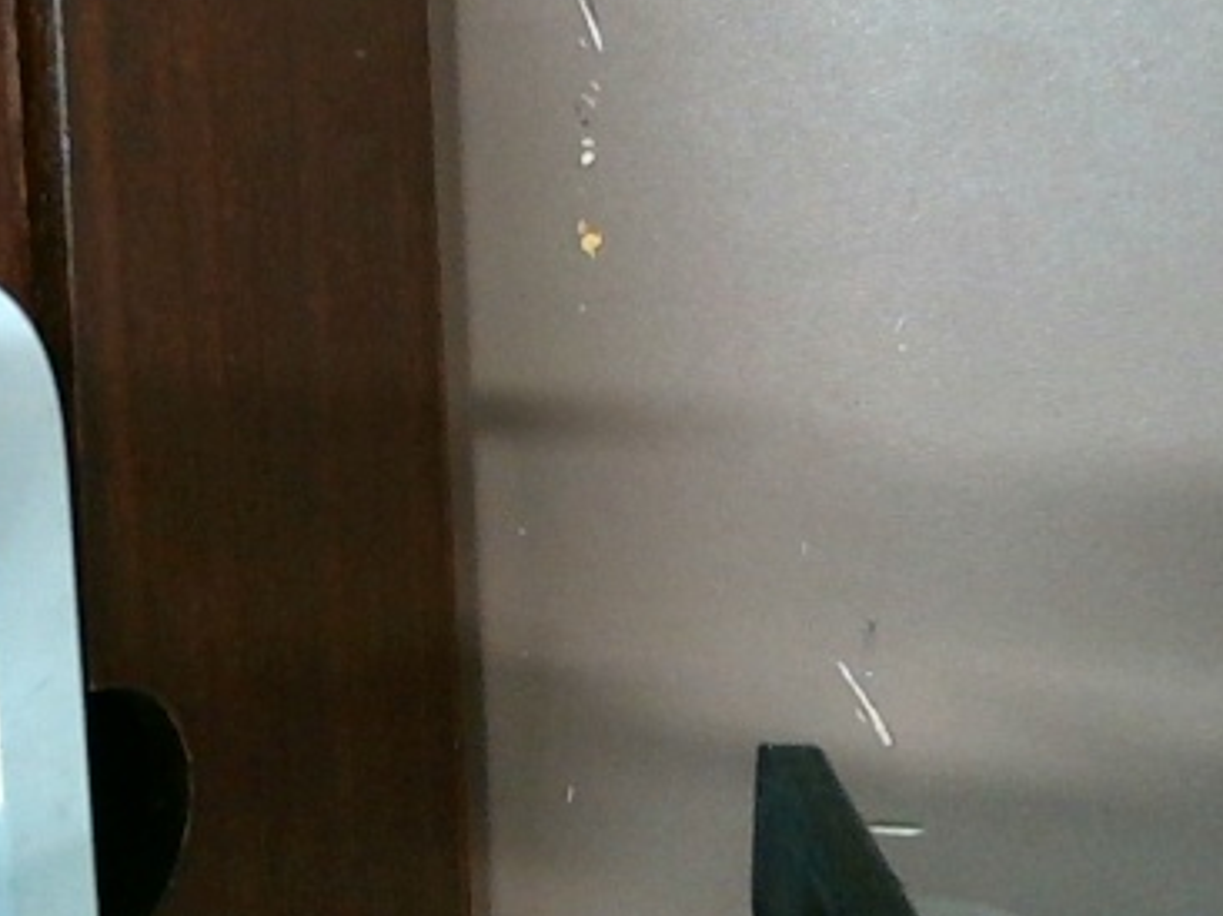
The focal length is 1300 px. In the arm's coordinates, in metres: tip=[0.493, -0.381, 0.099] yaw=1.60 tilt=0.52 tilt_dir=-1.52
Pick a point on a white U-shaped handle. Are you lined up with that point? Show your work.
White U-shaped handle: at (11, 636)
Going straight down, the gripper lands at: (676, 544)
Offset right in the picture: about -0.014 m
Offset up in the picture: about 0.030 m (measured parallel to the ground, though from here the point appears below the landing spot)
Picture right, in the arm's axes = (cos(yaw), sin(yaw)) = (cos(1.60), sin(1.60)) = (-0.029, 1.000)
Picture up, in the arm's axes = (-sin(yaw), cos(yaw)) = (-1.000, -0.029)
Move = offset right * picture right + offset up * picture up = -0.014 * (-0.029, 1.000) + 0.030 * (-1.000, -0.029) = (-0.030, -0.015) m
New position = tip + move = (0.493, -0.381) + (-0.030, -0.015) = (0.463, -0.396) m
Length of the move = sqrt((-0.030)^2 + (-0.015)^2) = 0.034 m
Lined up (within 0.02 m)? 0.034 >= 0.02, so no
